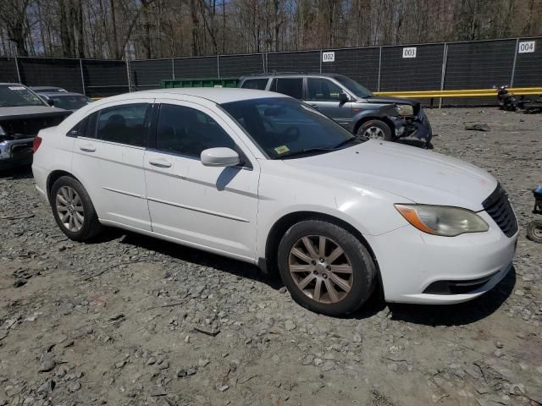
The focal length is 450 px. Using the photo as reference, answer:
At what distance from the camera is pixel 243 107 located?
3.94 meters

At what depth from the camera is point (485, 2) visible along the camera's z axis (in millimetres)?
24266

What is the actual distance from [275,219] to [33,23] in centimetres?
3212

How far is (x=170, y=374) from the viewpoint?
282cm

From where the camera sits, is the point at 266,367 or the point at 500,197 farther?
the point at 500,197

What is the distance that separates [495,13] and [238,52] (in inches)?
641

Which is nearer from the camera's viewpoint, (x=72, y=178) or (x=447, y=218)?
(x=447, y=218)

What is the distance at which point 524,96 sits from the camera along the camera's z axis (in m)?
16.9

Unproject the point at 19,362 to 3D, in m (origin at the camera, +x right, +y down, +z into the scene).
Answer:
(-1.67, 1.06, 2.97)

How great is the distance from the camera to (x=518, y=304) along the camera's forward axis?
343 centimetres

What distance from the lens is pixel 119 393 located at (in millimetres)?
2662

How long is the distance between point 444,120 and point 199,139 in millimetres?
13098

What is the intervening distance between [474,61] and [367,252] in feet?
57.6

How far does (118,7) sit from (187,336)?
32.6 m

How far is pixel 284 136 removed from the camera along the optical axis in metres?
3.85

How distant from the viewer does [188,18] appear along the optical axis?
3120 centimetres

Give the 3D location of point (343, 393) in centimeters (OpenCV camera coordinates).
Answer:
(42, 111, 261)

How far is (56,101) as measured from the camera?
11750 mm

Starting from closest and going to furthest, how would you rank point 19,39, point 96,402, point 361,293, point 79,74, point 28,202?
point 96,402
point 361,293
point 28,202
point 79,74
point 19,39

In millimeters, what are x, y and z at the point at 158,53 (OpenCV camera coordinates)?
(-8013, -10673, 32000)

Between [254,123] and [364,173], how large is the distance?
3.60 ft

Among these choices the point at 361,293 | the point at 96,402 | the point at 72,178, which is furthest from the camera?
the point at 72,178

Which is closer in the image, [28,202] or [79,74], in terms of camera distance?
[28,202]
